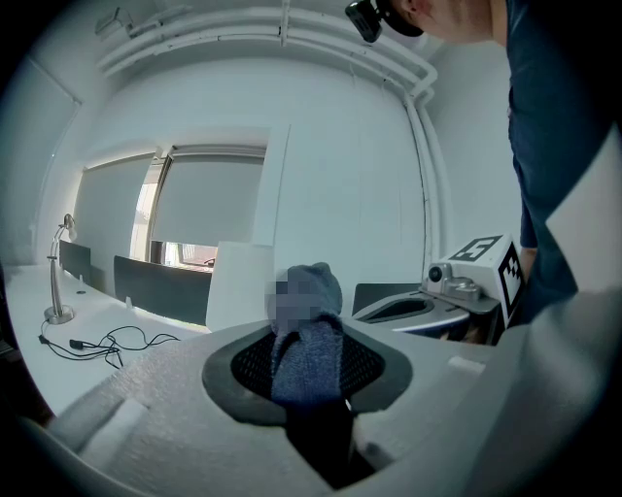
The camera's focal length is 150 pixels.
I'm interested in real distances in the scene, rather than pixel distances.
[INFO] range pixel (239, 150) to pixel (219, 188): 28 cm
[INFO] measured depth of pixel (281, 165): 67 cm
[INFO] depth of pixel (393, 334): 7 cm
